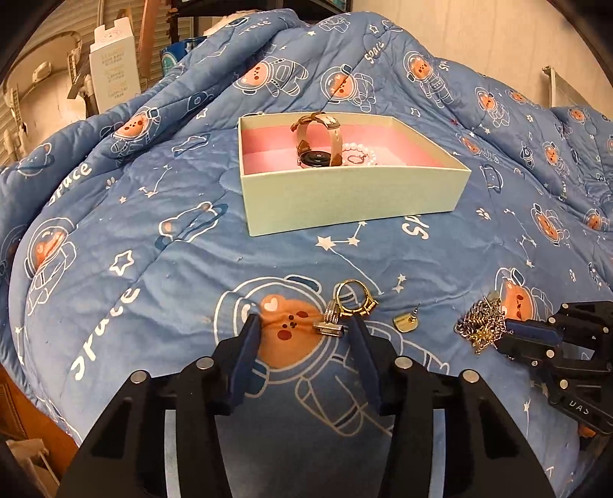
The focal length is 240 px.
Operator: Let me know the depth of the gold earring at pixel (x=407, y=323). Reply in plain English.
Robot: 12.3 cm or so.
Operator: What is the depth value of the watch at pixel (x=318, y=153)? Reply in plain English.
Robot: It's roughly 23.7 cm from the lens.
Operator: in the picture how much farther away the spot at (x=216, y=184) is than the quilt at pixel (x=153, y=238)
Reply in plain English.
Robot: The gap is 5.4 cm.
